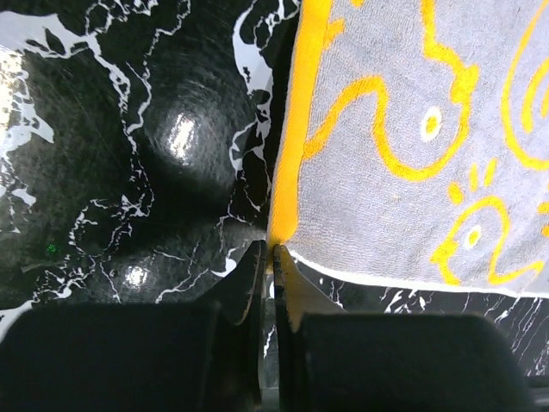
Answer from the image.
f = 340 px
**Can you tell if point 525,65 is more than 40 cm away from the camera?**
No.

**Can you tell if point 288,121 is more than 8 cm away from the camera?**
Yes.

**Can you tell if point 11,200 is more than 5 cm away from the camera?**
Yes.

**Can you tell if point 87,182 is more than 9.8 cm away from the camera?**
Yes.

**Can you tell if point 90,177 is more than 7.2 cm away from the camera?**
Yes.

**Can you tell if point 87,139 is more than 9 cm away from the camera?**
Yes.

